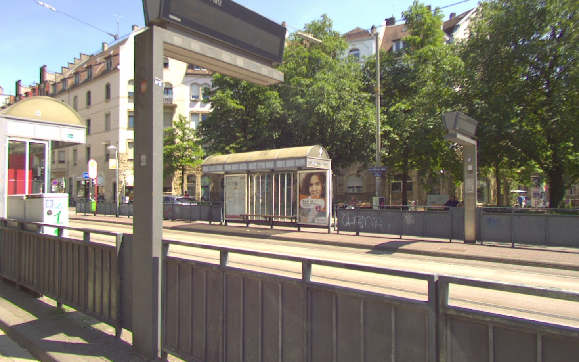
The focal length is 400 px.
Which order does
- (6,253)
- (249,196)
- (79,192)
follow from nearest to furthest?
(6,253)
(249,196)
(79,192)

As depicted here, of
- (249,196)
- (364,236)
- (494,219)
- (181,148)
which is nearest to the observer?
(494,219)

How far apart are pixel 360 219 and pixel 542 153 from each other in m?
12.1

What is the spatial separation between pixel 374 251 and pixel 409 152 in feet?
52.9

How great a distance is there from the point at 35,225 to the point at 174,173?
121ft

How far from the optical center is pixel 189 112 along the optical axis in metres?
45.1

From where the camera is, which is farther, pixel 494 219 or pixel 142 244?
pixel 142 244

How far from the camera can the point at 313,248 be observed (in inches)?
428

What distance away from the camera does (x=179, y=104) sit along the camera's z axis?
147ft

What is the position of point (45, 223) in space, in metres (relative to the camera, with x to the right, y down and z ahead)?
(-3.15, 0.53, 4.89)

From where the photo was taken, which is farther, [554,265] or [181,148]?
[181,148]

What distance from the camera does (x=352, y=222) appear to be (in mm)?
13012

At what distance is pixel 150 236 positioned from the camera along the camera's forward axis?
45.7ft

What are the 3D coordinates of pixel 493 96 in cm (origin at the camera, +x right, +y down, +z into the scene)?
(951, -387, 1935)

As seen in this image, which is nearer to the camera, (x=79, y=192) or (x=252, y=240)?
(x=252, y=240)

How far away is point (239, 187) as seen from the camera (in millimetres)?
16039

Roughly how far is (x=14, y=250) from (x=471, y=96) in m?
21.4

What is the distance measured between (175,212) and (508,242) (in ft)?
45.8

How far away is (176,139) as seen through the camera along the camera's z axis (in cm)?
3992

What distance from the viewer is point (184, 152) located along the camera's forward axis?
4097 cm

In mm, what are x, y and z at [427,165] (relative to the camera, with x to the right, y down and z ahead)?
(9213, -1023, 27374)

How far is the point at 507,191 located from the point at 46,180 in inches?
1796

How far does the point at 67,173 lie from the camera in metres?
50.7
